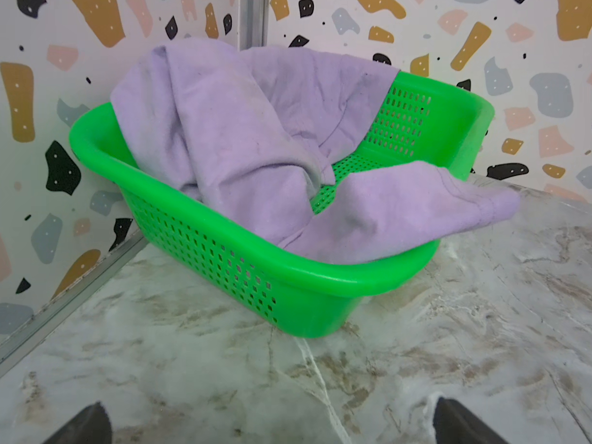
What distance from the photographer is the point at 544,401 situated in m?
0.220

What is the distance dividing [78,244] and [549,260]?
0.455 meters

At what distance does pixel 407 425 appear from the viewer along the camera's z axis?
7.67 inches

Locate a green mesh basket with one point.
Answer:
[242,279]

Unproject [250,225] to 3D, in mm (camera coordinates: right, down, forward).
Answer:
(-37, 3, 253)

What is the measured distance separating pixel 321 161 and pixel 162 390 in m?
0.290

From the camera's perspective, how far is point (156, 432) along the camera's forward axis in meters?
0.173

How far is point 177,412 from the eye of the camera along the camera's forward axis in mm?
183

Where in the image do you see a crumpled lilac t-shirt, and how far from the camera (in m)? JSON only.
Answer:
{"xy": [256, 143], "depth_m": 0.254}

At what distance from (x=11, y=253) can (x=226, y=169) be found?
17.9 cm

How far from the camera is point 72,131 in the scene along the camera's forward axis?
0.218 m

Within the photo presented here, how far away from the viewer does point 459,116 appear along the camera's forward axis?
0.388m

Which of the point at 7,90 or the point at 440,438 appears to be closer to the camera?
the point at 440,438

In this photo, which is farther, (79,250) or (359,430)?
(79,250)

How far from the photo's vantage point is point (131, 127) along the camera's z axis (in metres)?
0.254

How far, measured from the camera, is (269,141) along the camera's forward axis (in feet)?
0.861

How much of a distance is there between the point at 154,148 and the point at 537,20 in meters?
0.421

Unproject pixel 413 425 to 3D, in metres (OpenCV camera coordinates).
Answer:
(0.069, 0.113, 0.196)

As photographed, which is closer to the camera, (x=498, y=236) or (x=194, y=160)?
(x=194, y=160)
